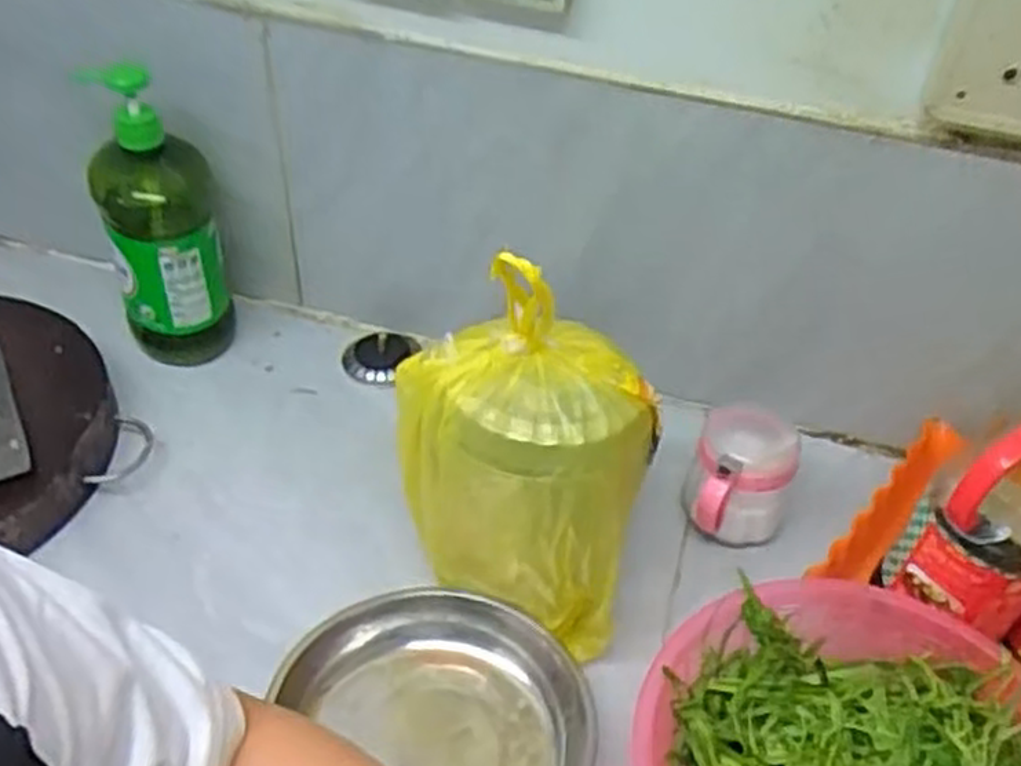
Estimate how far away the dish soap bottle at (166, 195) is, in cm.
86.3
